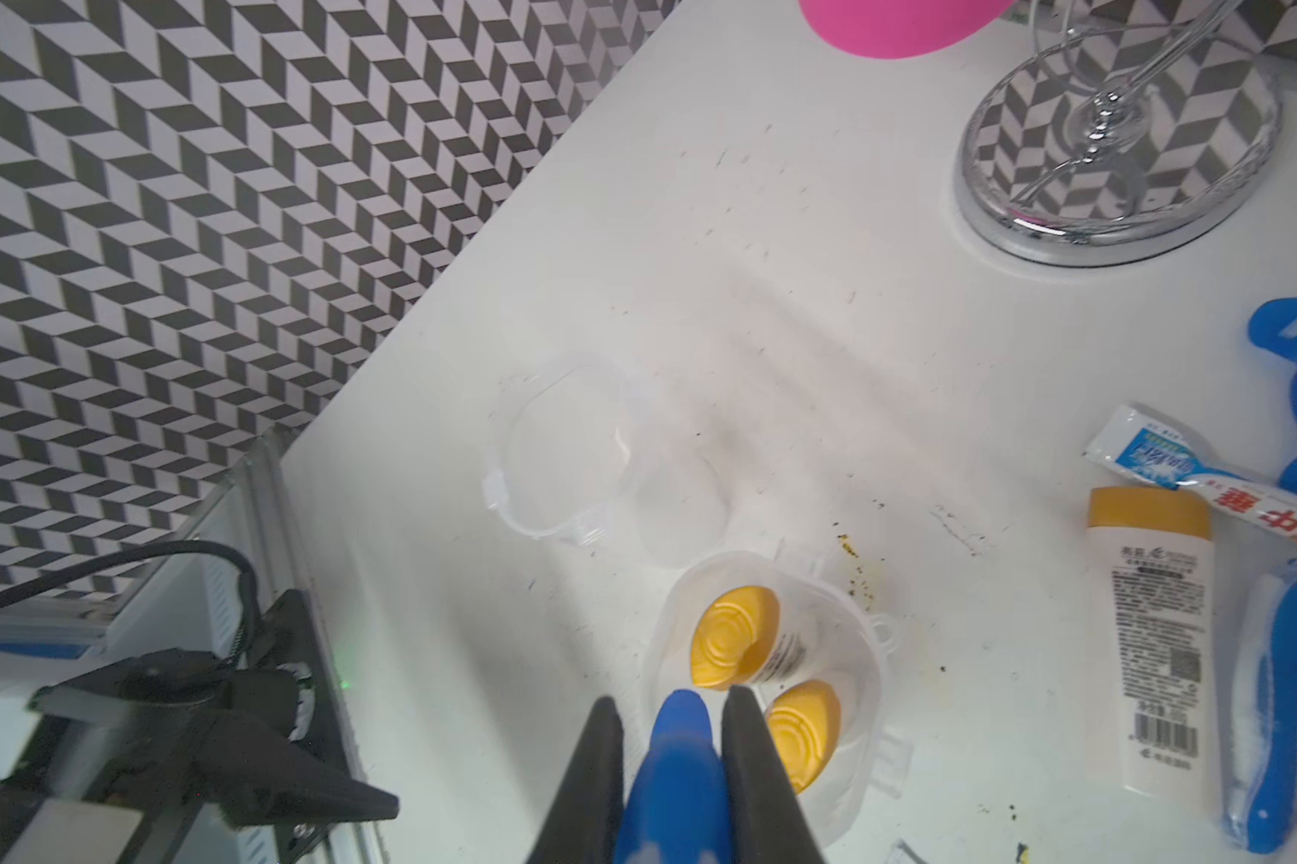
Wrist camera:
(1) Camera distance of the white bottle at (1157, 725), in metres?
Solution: 0.198m
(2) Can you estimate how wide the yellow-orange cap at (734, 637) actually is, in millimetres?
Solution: 27mm
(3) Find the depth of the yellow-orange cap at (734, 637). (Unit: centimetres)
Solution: 17.9cm
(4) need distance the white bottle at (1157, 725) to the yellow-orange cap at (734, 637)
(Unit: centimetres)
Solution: 17.8cm
